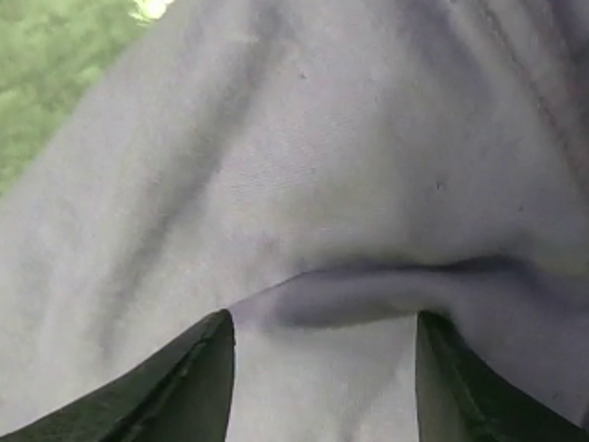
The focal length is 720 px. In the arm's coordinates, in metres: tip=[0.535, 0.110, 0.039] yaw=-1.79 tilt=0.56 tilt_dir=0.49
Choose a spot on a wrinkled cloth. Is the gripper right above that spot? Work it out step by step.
Wrinkled cloth: at (412, 97)
Spot straight below the gripper: (342, 302)
Gap right in the image ≈ 0.015 m
Gap up in the image ≈ 0.047 m
Image right, in the arm's axes = (cos(yaw), sin(yaw)) = (cos(-1.79), sin(-1.79)) = (-0.217, -0.976)
Image up, in the arm's axes = (-sin(yaw), cos(yaw)) = (0.976, -0.217)
Move = gap right × image right + gap up × image up = 0.015 × (-0.217, -0.976) + 0.047 × (0.976, -0.217) = (0.043, -0.025) m
Goal = tip + move = (0.535, 0.110) + (0.043, -0.025) = (0.578, 0.085) m
Distance to move = √(0.043² + (-0.025)²) = 0.050 m
Lined up (within 0.02 m)? 0.050 ≥ 0.02, so no
